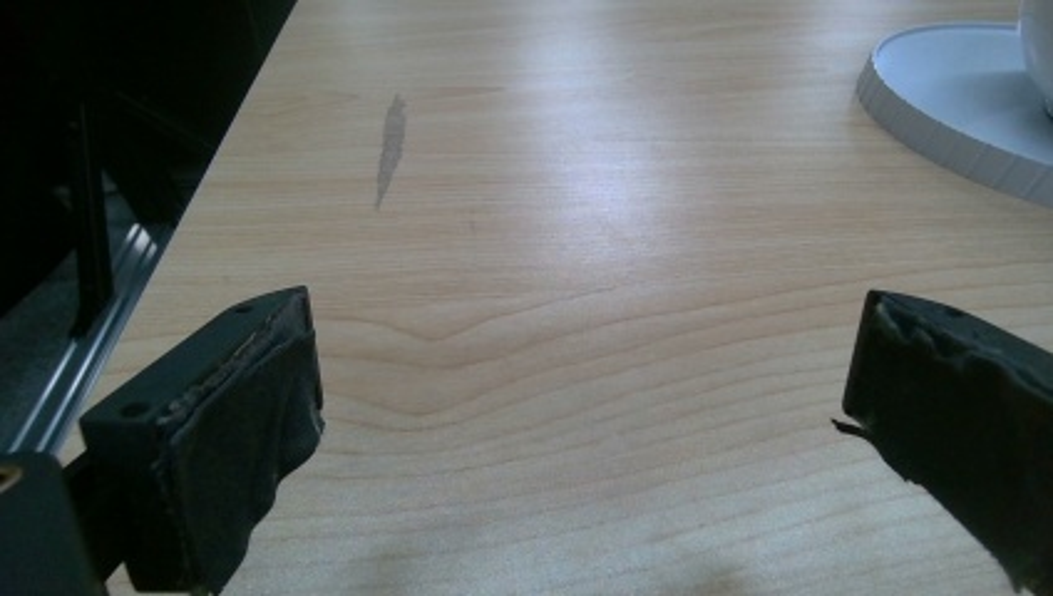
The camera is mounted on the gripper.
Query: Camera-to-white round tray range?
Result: 10.2 inches from the camera.
